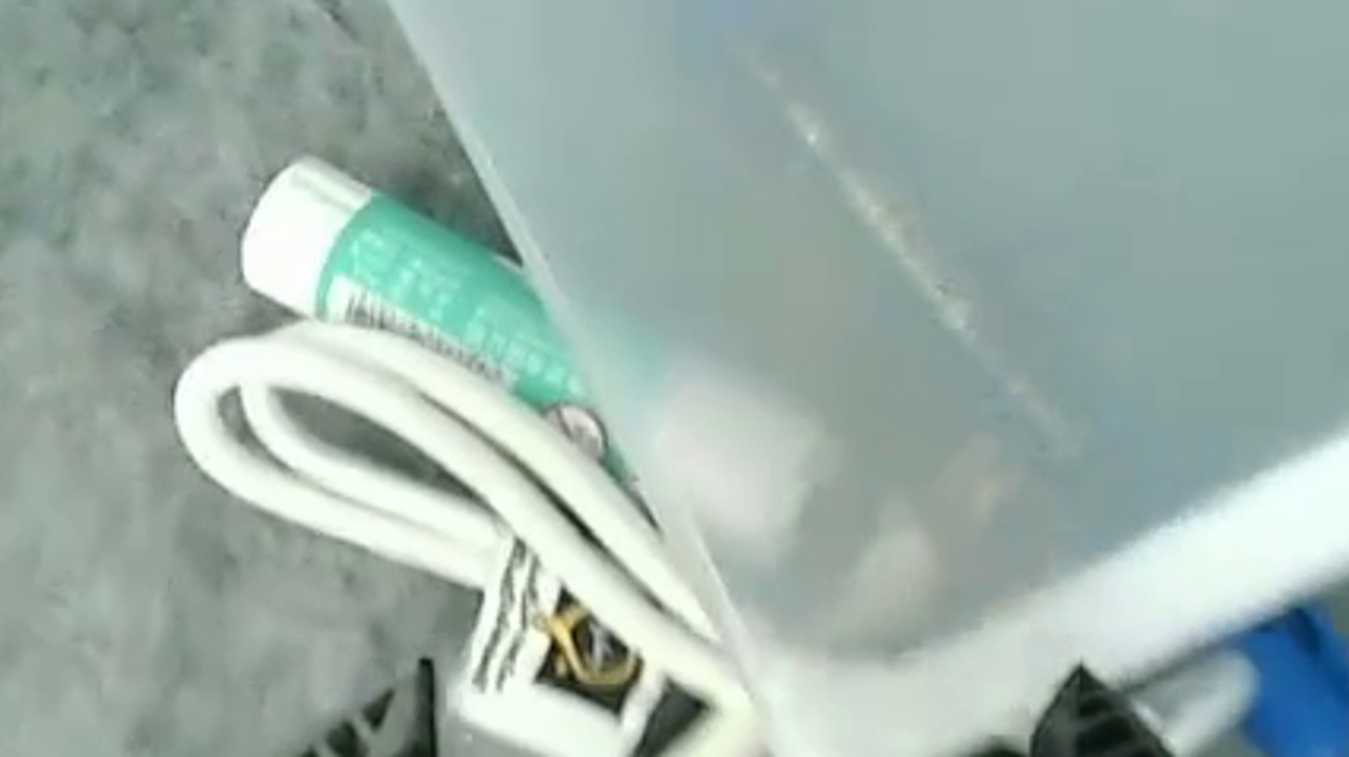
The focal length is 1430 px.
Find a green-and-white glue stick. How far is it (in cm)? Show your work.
Pixel: (337, 248)
Edges: (255, 209), (572, 368)
Size in the image = √((572 − 255)² + (368 − 209)²) = 355 px
True size ≈ 4.8 cm
Distance = focal length × true size ÷ size in the image = 1430 × 4.8 ÷ 355 = 19.3 cm
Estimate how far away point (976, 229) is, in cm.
19.0
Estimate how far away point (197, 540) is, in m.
0.212
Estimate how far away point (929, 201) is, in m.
0.191
